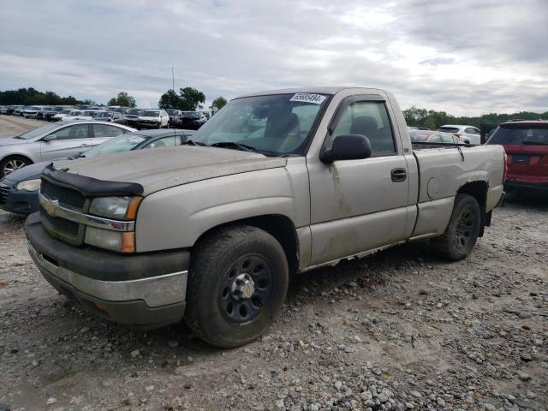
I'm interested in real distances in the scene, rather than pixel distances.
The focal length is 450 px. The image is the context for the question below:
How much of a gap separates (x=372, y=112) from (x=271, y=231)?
1578mm

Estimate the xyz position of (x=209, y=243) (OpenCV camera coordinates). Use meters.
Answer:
(-0.41, 0.24, 2.90)

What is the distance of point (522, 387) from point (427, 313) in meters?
1.10

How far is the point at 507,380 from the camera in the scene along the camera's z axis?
2855 millimetres

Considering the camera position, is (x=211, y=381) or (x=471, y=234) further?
(x=471, y=234)

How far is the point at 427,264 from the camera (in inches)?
202

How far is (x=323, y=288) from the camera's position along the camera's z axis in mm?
4328

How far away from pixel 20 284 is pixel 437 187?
4200mm

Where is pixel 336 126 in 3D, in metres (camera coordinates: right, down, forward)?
(0.52, -0.65, 3.72)

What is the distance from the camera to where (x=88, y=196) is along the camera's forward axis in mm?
2732

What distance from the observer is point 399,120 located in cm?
432

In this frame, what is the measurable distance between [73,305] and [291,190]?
7.01 feet

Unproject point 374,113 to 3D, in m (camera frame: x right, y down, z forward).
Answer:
(0.92, -0.85, 4.16)

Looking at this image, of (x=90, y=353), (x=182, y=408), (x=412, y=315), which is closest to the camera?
(x=182, y=408)

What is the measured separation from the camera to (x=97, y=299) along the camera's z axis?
2641 mm

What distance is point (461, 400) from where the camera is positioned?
8.68 ft

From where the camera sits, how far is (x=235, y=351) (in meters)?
3.14

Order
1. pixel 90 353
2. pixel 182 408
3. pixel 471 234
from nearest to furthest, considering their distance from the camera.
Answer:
1. pixel 182 408
2. pixel 90 353
3. pixel 471 234

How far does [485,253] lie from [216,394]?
418 centimetres

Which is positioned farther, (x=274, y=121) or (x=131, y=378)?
(x=274, y=121)

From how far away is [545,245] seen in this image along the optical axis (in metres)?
6.02

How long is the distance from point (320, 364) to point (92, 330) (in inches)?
68.5

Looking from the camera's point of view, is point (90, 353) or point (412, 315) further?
point (412, 315)
